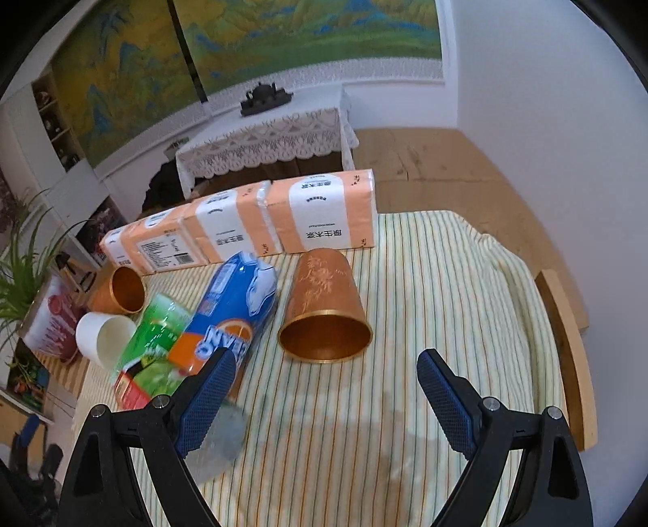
| the surface at x=442, y=106 to the surface at x=203, y=394 dist | 175cm. |
| depth gap the surface at x=438, y=97 vs the surface at x=415, y=223 | 81cm. |
| camera-to-surface at x=203, y=394 distance | 8cm. |
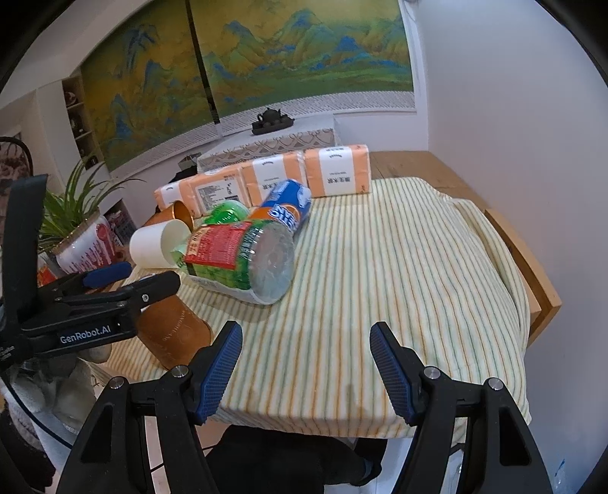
| the surface at x=170, y=167 to the surface at x=425, y=339 dist | 228cm. |
| camera-to-surface at x=170, y=167 distance | 176cm. |
